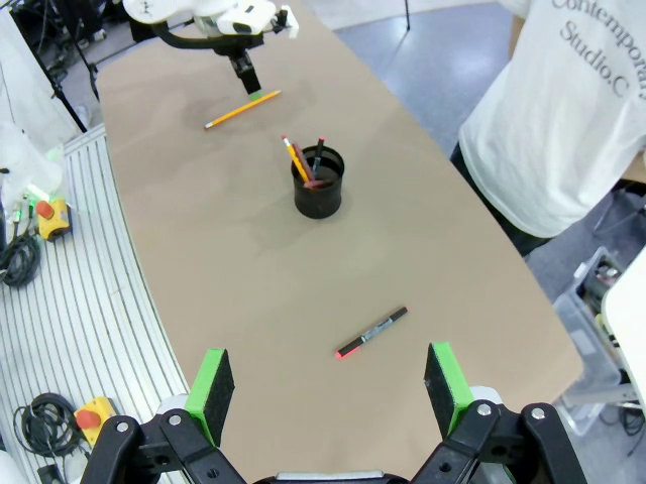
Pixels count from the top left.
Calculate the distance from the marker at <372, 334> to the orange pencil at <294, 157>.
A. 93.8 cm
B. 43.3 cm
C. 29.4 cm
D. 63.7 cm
C
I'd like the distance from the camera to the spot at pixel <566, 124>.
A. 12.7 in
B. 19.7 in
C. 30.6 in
B
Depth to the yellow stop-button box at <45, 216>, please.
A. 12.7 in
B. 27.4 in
B
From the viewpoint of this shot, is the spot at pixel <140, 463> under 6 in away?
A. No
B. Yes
B
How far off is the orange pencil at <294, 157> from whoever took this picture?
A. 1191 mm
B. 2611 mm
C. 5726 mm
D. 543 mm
D
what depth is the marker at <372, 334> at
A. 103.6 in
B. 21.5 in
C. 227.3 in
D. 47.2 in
B
